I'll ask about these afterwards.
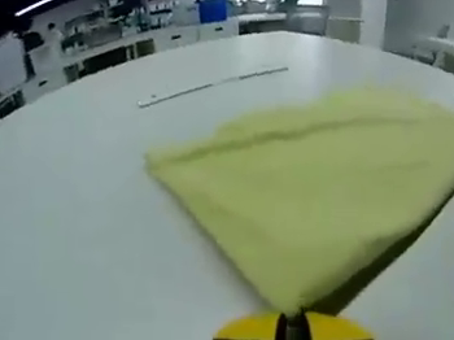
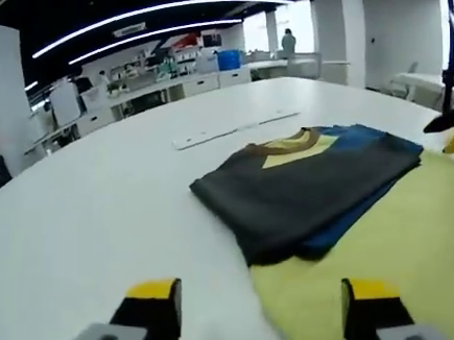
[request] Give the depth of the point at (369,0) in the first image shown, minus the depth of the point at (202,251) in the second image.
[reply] 301.0 cm
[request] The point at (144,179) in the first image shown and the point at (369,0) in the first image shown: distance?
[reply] approximately 447.9 cm
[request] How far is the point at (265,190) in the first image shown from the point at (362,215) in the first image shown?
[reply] approximately 7.3 cm
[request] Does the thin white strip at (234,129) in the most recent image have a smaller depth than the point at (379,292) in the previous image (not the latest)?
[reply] no
